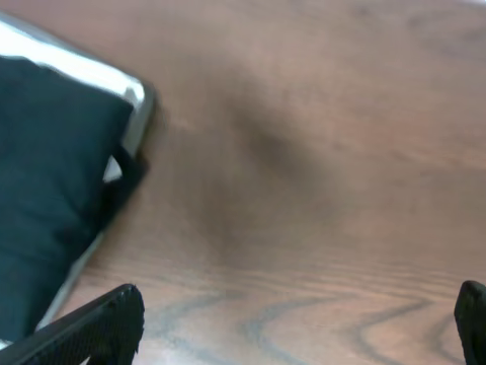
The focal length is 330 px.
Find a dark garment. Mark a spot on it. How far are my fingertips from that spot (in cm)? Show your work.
Where the fingertips would meet: at (290, 299), depth ≈ 9.5 cm
Dark garment: at (46, 123), depth ≈ 23.7 cm
Forward = object depth - fingertip depth = 23.7 - 9.5 = 14.2 cm
Right of the fingertips ≈ -17.9 cm
Down from the fingertips ≈ -7.7 cm
Total distance = √(forward² + right² + down²) = √(14.2² + (-17.9)² + (-7.7)²) = 24.1 cm
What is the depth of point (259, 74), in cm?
43.8
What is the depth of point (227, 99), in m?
0.415
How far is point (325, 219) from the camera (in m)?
0.391
